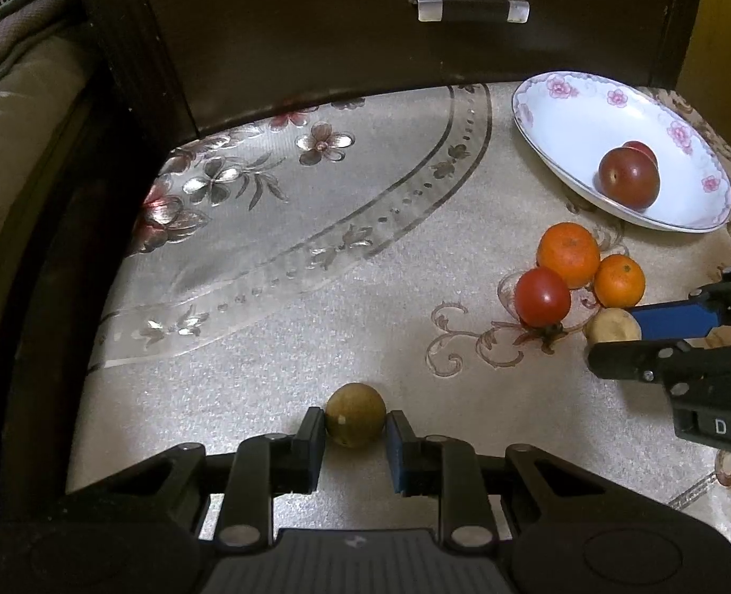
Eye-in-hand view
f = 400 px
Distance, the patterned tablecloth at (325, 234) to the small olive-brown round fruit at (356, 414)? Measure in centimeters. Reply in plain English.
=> Straight-line distance, the patterned tablecloth at (325, 234) to the small olive-brown round fruit at (356, 414): 11.8 centimeters.
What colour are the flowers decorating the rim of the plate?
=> The flowers on the plate are pink.
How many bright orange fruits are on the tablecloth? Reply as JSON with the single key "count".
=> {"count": 2}
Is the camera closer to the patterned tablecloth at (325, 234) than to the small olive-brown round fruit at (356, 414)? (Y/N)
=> N
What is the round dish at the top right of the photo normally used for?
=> Holding or serving food
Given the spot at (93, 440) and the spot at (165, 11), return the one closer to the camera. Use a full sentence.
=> Of the spot at (93, 440) and the spot at (165, 11), nearest the camera position is the spot at (93, 440).
